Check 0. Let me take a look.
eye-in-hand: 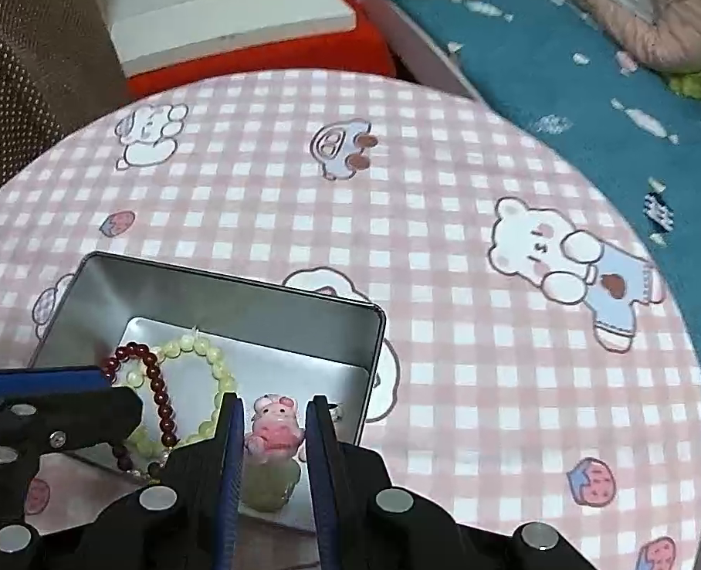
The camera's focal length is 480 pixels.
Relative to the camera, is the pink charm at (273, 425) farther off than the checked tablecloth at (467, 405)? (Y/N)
N
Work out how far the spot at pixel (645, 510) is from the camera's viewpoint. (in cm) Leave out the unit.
20.5
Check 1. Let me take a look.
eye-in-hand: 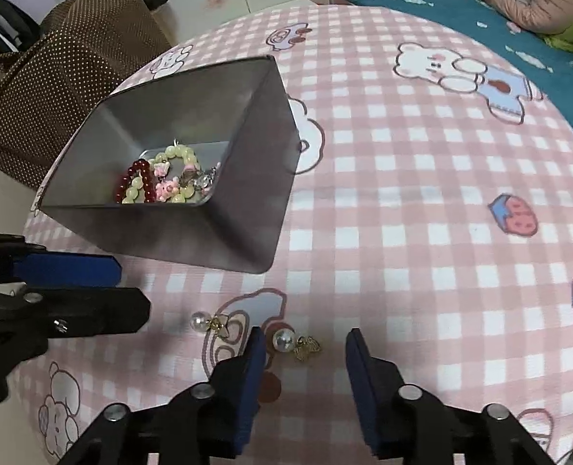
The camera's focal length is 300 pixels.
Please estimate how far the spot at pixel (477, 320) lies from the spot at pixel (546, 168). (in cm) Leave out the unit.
12.0
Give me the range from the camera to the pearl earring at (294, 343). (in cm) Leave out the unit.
13.2
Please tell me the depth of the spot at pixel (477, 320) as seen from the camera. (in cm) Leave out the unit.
11.4
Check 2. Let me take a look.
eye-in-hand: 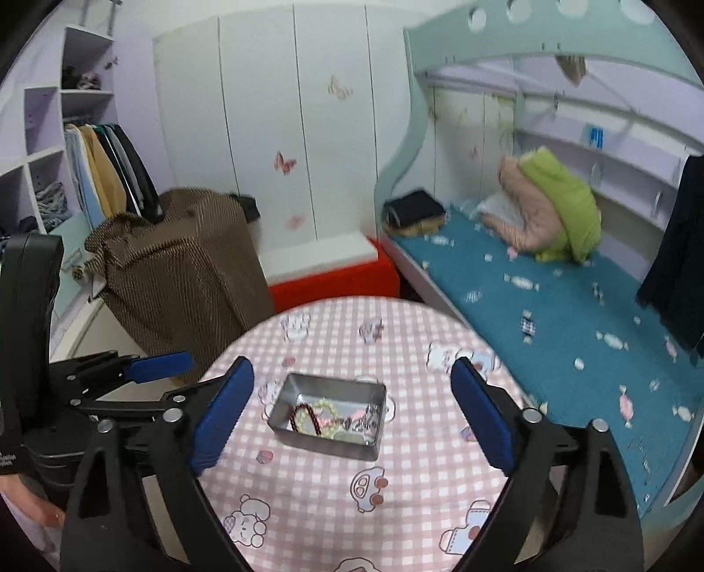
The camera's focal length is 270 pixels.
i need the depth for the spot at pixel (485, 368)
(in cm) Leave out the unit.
41.2
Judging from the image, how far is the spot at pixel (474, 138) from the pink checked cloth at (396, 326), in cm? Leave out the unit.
160.1
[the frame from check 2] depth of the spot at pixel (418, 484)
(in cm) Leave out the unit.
27.6
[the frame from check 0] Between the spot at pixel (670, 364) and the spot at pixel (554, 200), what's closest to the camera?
spot at pixel (670, 364)
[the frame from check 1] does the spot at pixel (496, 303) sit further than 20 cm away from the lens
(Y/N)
N
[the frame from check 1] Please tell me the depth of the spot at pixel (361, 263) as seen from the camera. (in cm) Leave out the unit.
14.2
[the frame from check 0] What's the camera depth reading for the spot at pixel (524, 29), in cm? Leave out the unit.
100.4
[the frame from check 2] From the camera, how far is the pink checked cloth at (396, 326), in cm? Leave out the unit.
52.5
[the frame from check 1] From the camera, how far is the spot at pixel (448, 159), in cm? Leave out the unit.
15.6
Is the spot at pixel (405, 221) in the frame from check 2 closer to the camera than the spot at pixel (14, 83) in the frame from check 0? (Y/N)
N
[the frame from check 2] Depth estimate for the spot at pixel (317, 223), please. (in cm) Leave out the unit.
155.6
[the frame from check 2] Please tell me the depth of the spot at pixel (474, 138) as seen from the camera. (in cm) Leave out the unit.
147.8
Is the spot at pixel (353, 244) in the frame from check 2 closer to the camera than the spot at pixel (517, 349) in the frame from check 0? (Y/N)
N
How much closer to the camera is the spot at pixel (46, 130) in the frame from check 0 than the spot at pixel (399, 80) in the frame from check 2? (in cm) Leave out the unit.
61.7
